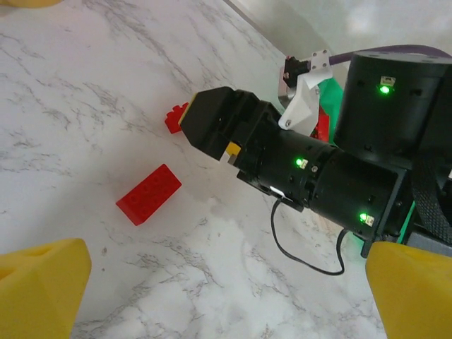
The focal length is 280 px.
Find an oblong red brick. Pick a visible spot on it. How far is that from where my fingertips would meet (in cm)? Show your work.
Where the fingertips would meet: pixel (227, 254), depth: about 9.5 cm
Oblong red brick: pixel (148, 194), depth: about 27.7 cm
Ahead = object depth - fingertip depth = 27.7 - 9.5 = 18.2 cm
Right of the fingertips: about -7.8 cm
Down from the fingertips: about -0.3 cm
Total distance = sqrt(ahead^2 + right^2 + down^2) = sqrt(18.2^2 + (-7.8)^2 + (-0.3)^2) = 19.8 cm
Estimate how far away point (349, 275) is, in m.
0.481
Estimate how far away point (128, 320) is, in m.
0.248
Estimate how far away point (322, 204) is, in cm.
20.3
